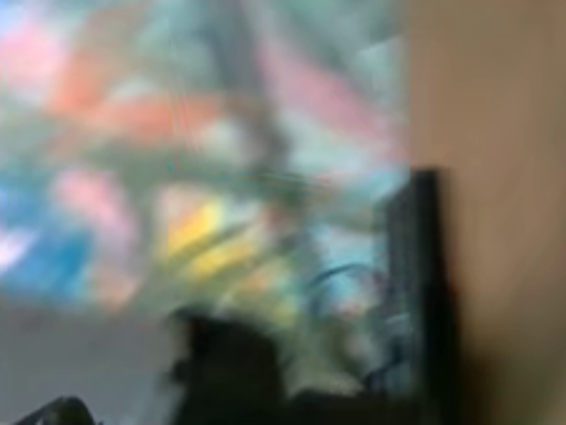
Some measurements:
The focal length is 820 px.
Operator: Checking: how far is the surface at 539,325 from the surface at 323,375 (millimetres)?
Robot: 122 mm
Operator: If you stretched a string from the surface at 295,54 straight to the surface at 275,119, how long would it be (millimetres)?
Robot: 132 mm
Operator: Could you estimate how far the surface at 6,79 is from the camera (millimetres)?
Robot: 1138 mm
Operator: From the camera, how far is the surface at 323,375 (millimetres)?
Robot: 466 mm
